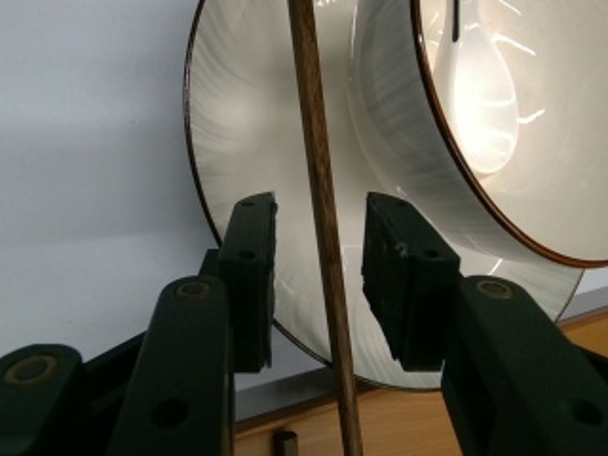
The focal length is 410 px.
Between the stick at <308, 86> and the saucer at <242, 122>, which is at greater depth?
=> saucer
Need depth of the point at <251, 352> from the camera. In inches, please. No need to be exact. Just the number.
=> 3
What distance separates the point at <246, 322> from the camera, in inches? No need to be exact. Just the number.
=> 3
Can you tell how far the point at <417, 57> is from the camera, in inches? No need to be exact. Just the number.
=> 3
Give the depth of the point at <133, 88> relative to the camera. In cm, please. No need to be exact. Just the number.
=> 13
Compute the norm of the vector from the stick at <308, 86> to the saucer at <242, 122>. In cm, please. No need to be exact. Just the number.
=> 5
